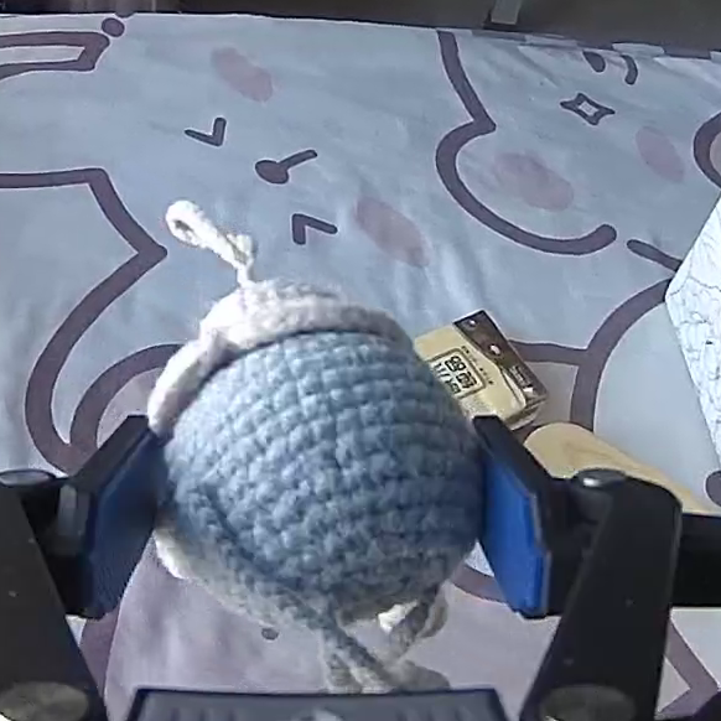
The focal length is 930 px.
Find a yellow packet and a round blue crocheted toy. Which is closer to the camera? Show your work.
Yellow packet: pixel (485, 373), depth ≈ 38.5 cm
Round blue crocheted toy: pixel (317, 435), depth ≈ 11.9 cm
Comparison: 11.9 < 38.5
Answer: round blue crocheted toy
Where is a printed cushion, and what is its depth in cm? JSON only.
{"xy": [20, 187], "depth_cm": 47.0}
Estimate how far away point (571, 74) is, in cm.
58.2
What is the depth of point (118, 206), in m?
0.466
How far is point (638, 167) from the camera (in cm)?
53.4
